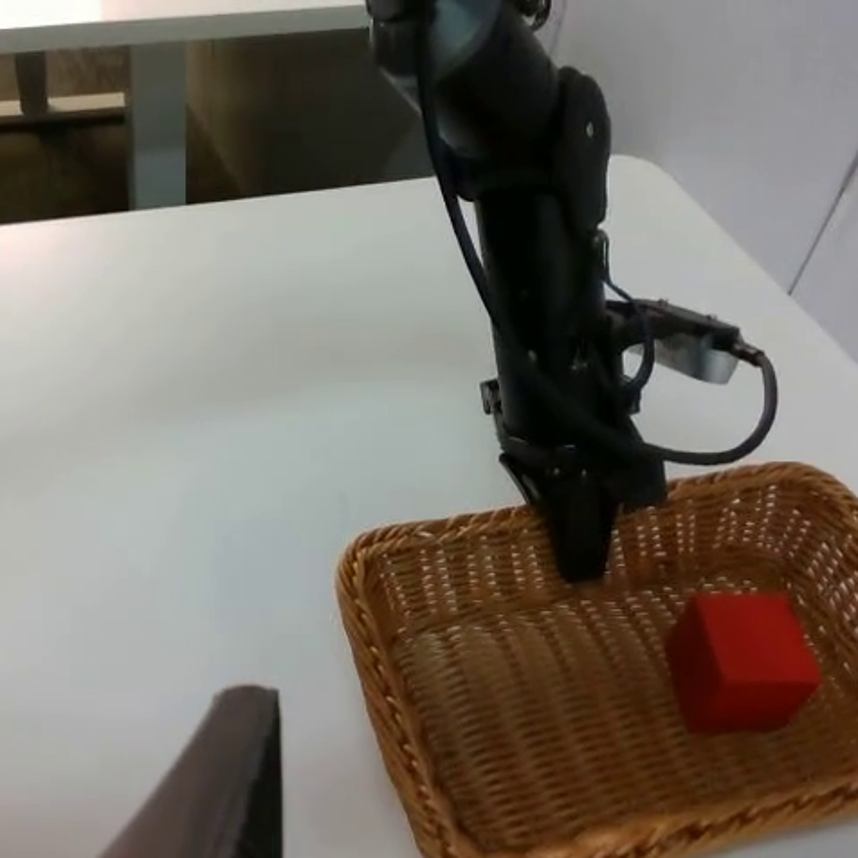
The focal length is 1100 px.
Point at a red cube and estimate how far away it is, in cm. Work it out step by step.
Position in the image: (745, 667)
Opposite edges: (670, 664), (814, 659)
Size in the image = sqrt((814 - 670)**2 + (664 - 659)**2) = 144 px
Actual size ~ 7.0 cm
Depth = focal length * actual size / size in the image = 1100 * 7.0 / 144 = 53.5 cm
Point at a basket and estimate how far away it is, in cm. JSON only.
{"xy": [536, 743], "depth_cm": 55.6}
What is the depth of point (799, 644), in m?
0.549
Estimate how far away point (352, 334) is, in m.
0.775
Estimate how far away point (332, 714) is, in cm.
56.4
